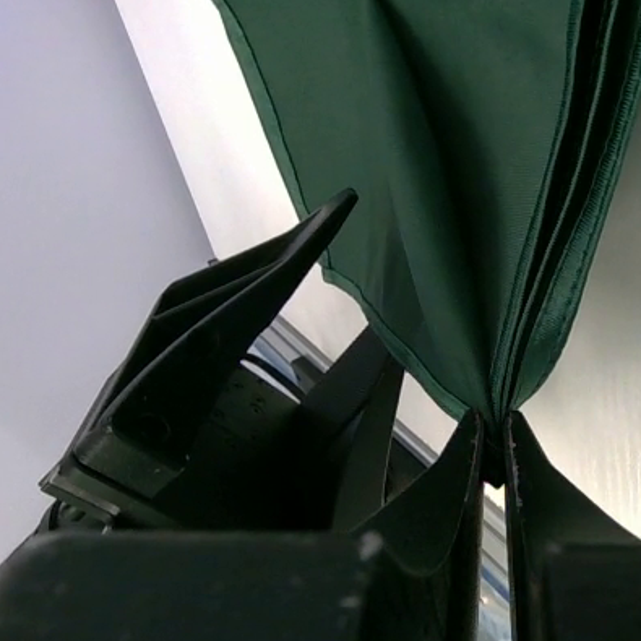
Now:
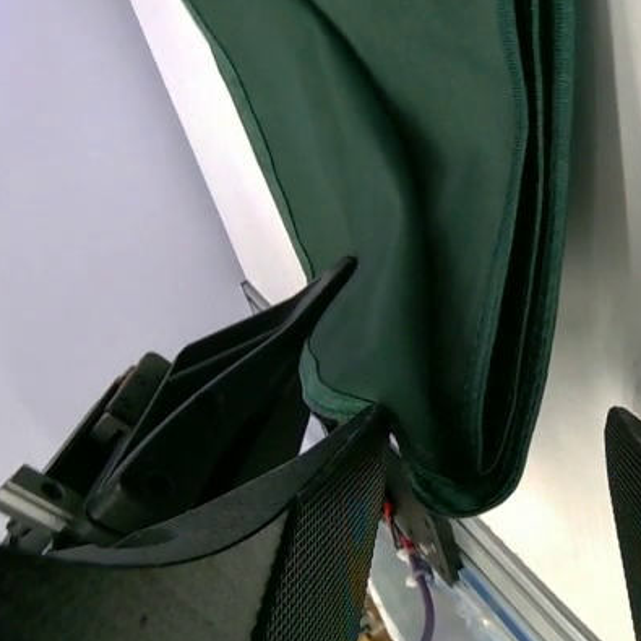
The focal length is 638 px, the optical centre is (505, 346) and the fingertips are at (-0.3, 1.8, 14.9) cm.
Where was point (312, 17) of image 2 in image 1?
out of view
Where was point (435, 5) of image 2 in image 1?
out of view
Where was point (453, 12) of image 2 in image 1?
out of view
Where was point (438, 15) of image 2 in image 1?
[516, 1]
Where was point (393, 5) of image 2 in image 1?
out of view
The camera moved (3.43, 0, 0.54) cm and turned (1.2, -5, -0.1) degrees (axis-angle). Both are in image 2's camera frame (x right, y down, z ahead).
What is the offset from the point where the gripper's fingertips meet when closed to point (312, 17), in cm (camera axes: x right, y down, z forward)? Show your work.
In image 1: out of view, so can't triangulate
Depth ≈ 19.3 cm
Right of the camera ≈ -5.9 cm
Down from the camera ≈ -10.1 cm
Offset = (right, down, depth) − fingertips = (-5.9, -10.1, 19.3) − (-0.3, 1.8, 14.9) = (-5.6, -11.9, 4.4) cm
If I closed now, would that point be between the fingertips? no
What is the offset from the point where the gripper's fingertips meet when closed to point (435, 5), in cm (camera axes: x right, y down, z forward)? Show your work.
In image 1: out of view, so can't triangulate
Depth ≈ 14.1 cm
Right of the camera = (x − centre x) × depth ÷ focal length = (435 − 505) × 14.1 ÷ 638 = -1.5 cm
Down from the camera = (y − centre y) × depth ÷ focal length = (5 − 346) × 14.1 ÷ 638 = -7.5 cm
Offset = (right, down, depth) − fingertips = (-1.5, -7.5, 14.1) − (-0.3, 1.8, 14.9) = (-1.2, -9.3, -0.8) cm
If I closed now, would that point be between the fingertips? no
